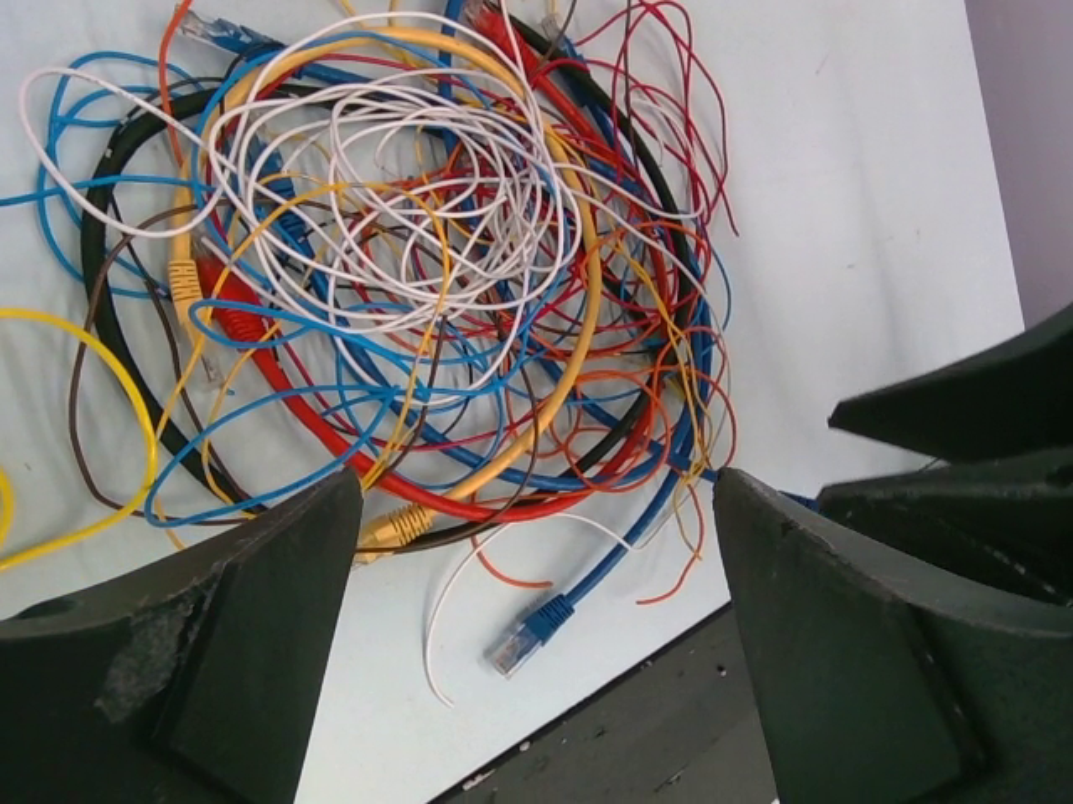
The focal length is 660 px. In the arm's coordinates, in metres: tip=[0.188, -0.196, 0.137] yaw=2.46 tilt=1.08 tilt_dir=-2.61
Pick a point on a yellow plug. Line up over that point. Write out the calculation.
Yellow plug: pixel (396, 528)
Where the gripper would land: (382, 479)
Error right in the image ~ 0.010 m
Error up in the image ~ -0.019 m
Image right, in the arm's axes = (cos(yaw), sin(yaw)) = (cos(2.46), sin(2.46)) = (-0.777, 0.630)
Image up, in the arm's axes = (-sin(yaw), cos(yaw)) = (-0.630, -0.777)
Move = error right * image right + error up * image up = 0.010 * (-0.777, 0.630) + (-0.019) * (-0.630, -0.777) = (0.004, 0.021) m
Goal = tip + move = (0.188, -0.196) + (0.004, 0.021) = (0.192, -0.175) m
Length of the move = sqrt(0.004**2 + 0.021**2) = 0.021 m
Lined up to begin with (within 0.02 m)? 0.021 >= 0.02, so no
